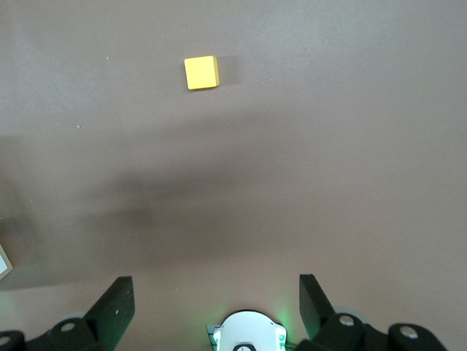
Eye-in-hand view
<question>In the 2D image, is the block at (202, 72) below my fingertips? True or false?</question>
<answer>false</answer>
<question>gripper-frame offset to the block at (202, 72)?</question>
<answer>left 42 mm, up 199 mm, forward 346 mm</answer>
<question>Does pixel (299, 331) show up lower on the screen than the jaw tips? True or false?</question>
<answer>true</answer>
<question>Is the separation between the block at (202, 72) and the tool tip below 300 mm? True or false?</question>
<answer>false</answer>
